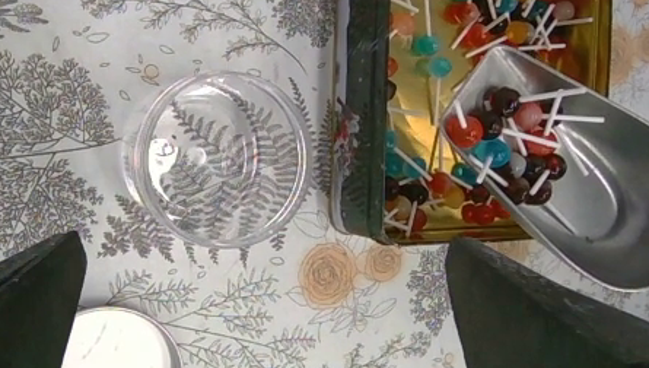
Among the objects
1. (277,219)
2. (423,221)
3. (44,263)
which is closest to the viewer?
(44,263)

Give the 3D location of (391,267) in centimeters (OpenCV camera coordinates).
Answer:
(4.2, 5.4, 40.9)

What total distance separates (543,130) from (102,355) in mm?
252

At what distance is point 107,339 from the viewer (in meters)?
0.319

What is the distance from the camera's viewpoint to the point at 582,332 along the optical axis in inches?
3.59

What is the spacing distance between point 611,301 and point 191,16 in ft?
1.303

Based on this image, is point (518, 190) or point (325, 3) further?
point (325, 3)

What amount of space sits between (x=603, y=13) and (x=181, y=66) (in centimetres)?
27.3

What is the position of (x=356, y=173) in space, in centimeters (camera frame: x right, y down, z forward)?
(1.7, -0.6, 35.4)

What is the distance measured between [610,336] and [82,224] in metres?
0.276

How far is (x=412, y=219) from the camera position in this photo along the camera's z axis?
15.22 inches

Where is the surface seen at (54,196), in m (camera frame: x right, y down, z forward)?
(-0.136, 0.006, 0.304)

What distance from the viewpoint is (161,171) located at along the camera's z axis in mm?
330

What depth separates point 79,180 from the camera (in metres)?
0.309

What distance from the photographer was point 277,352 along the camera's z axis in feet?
1.225

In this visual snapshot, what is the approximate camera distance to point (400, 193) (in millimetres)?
393

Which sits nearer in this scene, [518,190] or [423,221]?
[518,190]

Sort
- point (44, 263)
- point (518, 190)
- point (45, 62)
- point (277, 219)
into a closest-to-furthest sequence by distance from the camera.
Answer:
point (44, 263) < point (45, 62) < point (518, 190) < point (277, 219)

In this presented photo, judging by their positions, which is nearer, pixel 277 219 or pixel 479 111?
pixel 479 111

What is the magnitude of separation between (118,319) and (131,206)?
0.059 meters

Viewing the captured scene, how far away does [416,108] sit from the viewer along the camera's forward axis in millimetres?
405

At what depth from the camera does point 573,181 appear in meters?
0.338

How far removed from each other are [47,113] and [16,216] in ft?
0.175
